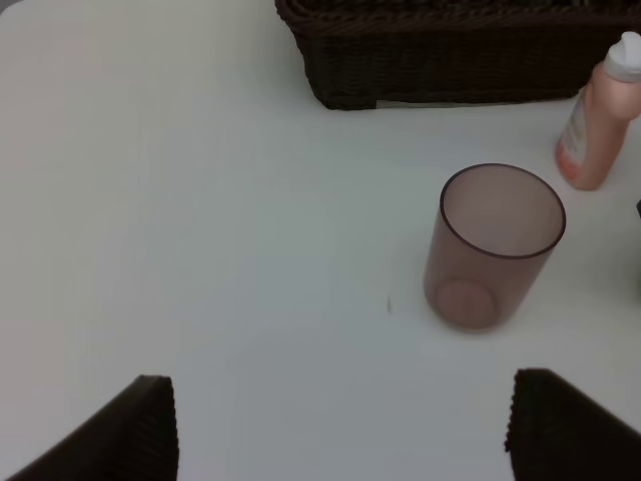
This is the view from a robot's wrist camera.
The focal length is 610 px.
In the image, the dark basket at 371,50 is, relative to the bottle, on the left.
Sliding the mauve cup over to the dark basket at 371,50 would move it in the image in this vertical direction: up.
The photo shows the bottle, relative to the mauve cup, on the right.
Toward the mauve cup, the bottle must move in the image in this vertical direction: down.
